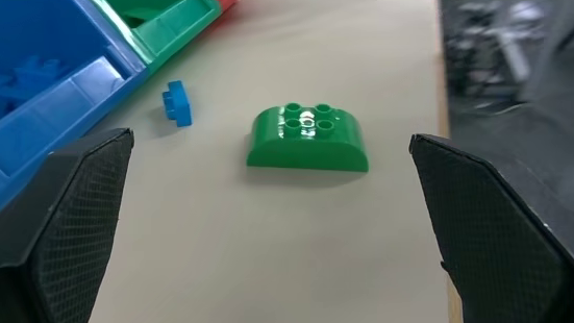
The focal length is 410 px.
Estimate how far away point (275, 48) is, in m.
0.344
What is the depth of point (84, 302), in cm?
7.1
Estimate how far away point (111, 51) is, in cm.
23.8
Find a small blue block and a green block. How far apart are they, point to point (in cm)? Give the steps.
Small blue block: pixel (175, 99), depth ≈ 25.3 cm
Green block: pixel (319, 138), depth ≈ 20.8 cm
Offset in the image plane ≈ 8.3 cm
Depth offset = 25.3 - 20.8 = 4.5 cm
Distance = √(offset in the image plane² + depth offset²) = √(8.3² + 4.5²) = 9.4 cm
